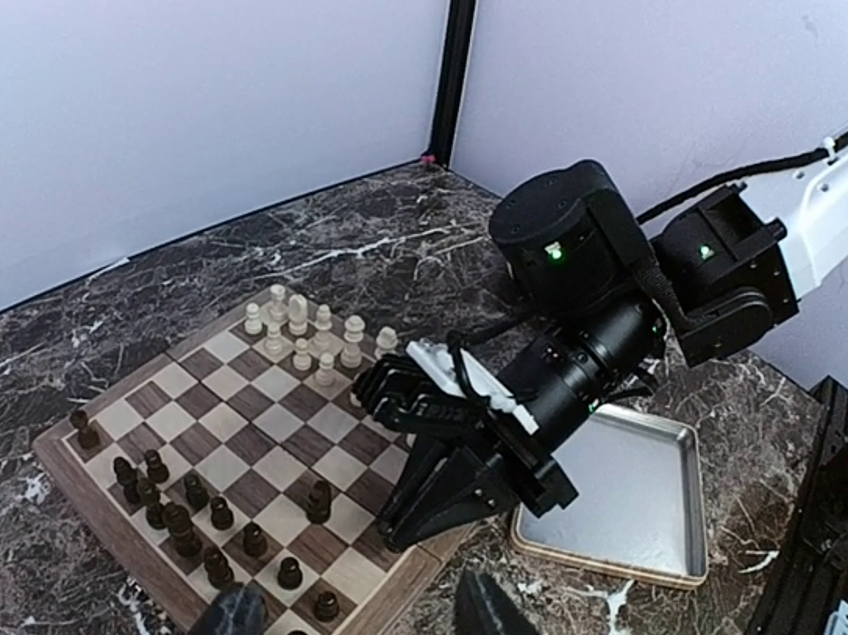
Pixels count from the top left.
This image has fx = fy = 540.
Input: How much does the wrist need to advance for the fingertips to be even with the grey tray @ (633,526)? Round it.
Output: 8 inches
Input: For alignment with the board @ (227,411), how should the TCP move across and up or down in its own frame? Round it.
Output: Left by 4 inches, down by 6 inches
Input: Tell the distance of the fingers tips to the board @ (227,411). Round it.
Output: 13 inches
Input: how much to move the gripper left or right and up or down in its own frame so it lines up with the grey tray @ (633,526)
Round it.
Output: Right by 9 inches, down by 8 inches
